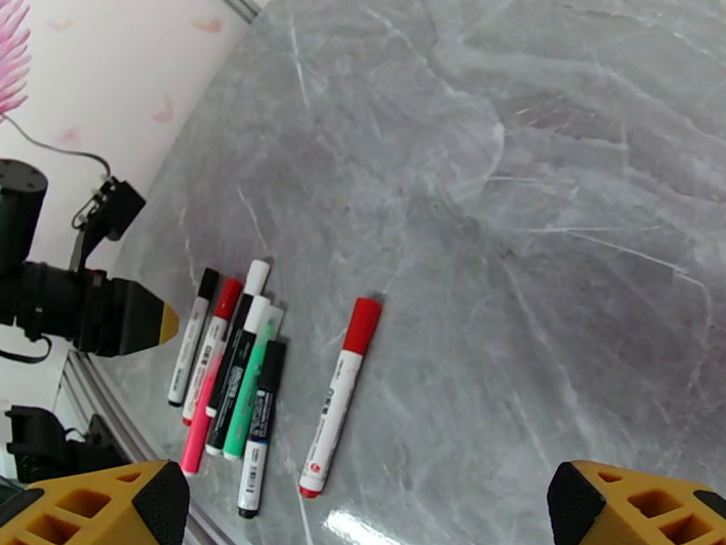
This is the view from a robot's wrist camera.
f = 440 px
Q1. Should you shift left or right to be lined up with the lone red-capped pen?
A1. Left.

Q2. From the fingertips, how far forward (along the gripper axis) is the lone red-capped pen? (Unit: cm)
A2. 15.6 centimetres.

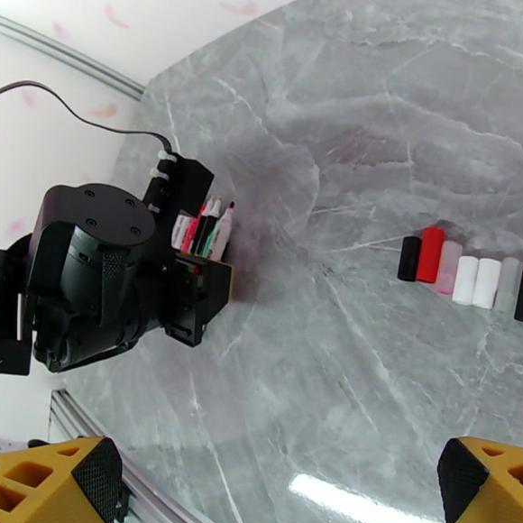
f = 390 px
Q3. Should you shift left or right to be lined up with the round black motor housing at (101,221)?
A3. Left.

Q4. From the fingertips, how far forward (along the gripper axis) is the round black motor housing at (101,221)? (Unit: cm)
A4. 12.7 centimetres.

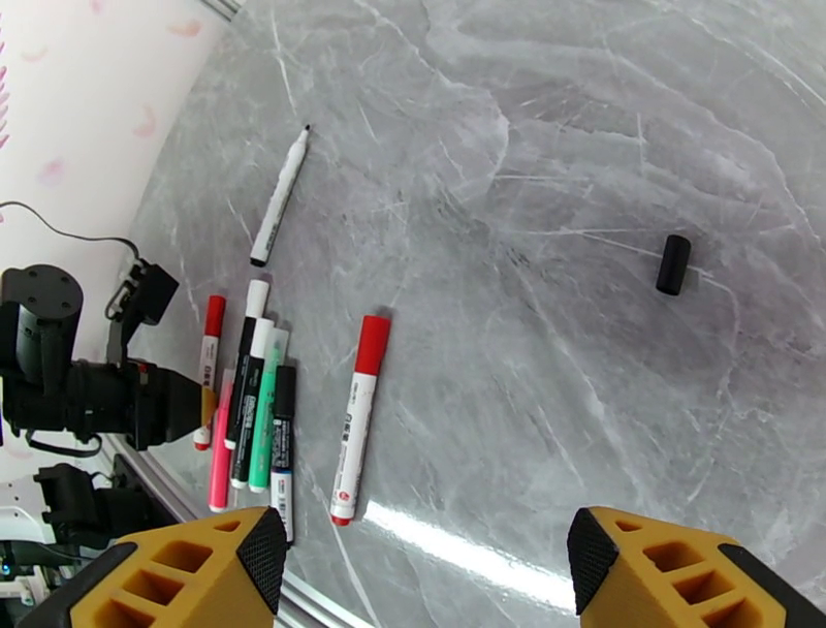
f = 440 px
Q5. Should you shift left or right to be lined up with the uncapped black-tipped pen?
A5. Left.

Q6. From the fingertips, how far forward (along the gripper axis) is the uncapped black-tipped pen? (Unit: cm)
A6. 30.7 centimetres.

